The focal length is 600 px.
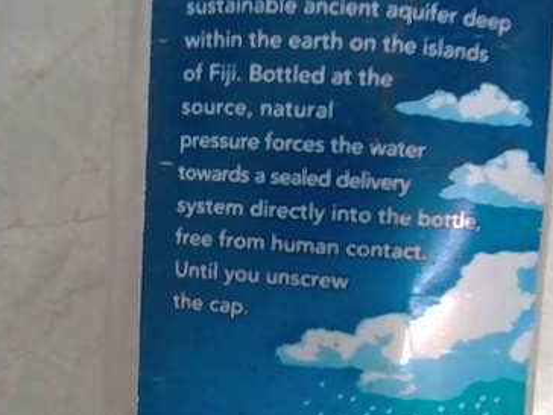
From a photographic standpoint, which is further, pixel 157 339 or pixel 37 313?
pixel 37 313

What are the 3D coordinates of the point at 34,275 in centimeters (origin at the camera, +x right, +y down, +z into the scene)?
(-6.1, 1.7, 15.1)

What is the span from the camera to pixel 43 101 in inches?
6.21

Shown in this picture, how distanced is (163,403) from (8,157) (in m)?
0.116

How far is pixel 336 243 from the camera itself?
57 mm

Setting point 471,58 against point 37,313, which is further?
point 37,313

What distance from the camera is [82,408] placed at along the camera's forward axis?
0.478ft

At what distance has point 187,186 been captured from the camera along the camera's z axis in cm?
6.0

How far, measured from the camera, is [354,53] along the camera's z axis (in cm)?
5.8

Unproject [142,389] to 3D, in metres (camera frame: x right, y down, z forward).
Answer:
(-0.014, 0.019, 0.061)

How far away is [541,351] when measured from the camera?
0.151 metres

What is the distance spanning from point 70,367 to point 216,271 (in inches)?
4.15

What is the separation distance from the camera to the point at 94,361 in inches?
5.81

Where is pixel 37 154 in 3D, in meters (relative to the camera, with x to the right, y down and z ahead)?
(-0.061, -0.013, 0.156)

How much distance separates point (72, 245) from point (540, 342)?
123mm

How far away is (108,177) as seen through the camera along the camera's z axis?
0.155 metres

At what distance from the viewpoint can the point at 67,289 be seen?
0.150 m
